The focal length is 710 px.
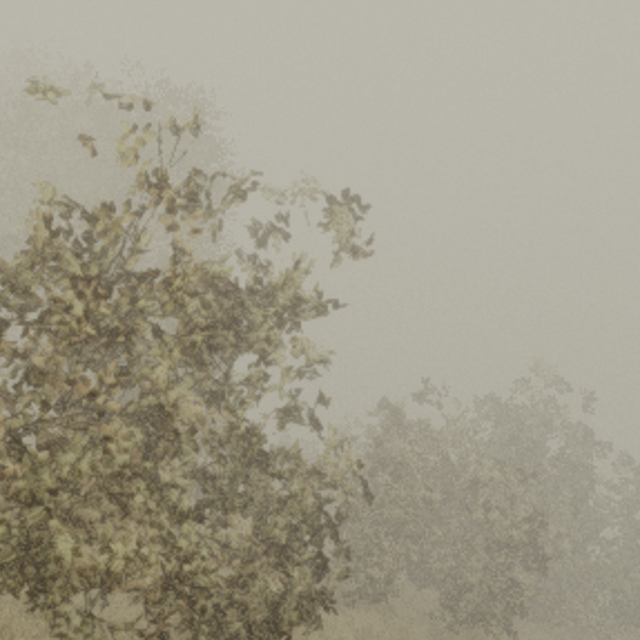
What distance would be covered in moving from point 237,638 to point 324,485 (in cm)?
217

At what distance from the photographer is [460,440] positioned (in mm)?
19371

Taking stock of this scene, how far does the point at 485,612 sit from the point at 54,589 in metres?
14.0

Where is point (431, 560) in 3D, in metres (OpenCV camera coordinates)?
(2.82, 6.05, 18.98)

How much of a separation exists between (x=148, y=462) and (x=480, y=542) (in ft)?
37.6

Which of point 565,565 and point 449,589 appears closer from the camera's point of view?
point 449,589

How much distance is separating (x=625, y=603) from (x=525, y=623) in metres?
3.01

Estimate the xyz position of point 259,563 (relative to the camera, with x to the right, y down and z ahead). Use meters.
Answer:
(-0.73, 2.87, 8.87)

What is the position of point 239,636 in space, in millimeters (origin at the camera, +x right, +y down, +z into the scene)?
(-938, 3611, 8635)

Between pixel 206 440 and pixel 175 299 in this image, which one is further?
pixel 206 440

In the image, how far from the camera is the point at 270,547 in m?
9.56

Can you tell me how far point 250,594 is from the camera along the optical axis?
8.45 meters

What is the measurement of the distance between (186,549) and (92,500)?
1.58 metres

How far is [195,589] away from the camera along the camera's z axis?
7.66 meters

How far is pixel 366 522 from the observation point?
54.2 feet

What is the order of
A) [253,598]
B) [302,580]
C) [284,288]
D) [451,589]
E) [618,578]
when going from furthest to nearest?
[618,578], [451,589], [302,580], [253,598], [284,288]

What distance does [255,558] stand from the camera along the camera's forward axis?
9341 millimetres

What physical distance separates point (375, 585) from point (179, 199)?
42.7 feet

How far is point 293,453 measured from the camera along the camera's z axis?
916cm

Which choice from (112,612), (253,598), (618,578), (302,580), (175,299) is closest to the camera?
(175,299)

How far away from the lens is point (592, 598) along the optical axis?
23.5 meters

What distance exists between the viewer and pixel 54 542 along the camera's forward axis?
21.0 feet
